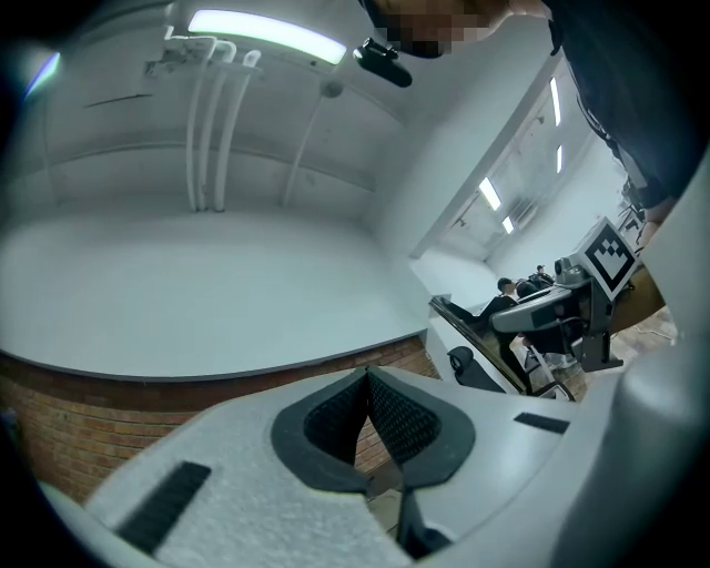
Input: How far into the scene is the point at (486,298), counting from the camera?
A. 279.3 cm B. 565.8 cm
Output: A
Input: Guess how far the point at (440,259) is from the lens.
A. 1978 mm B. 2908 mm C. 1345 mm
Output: B
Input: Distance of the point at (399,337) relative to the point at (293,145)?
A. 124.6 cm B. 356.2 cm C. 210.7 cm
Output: C
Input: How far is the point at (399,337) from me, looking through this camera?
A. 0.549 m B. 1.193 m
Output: B
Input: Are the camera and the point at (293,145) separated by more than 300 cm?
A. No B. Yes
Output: A
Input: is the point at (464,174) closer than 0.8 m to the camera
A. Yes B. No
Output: B
